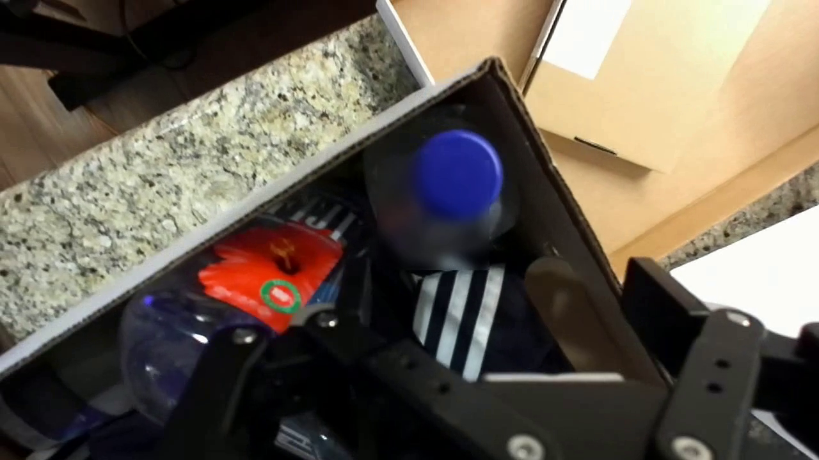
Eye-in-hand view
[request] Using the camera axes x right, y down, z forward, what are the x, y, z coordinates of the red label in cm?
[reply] (-5.6, 1.5, 18.9)
